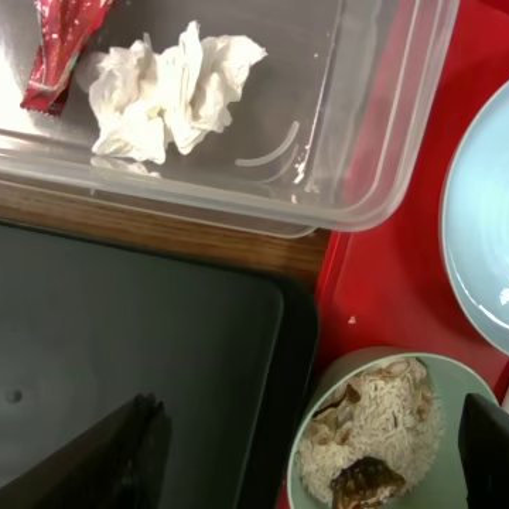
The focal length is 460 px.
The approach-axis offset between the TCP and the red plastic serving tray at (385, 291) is 158 mm.
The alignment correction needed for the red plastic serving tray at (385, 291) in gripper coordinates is 41 mm right and 63 mm down.
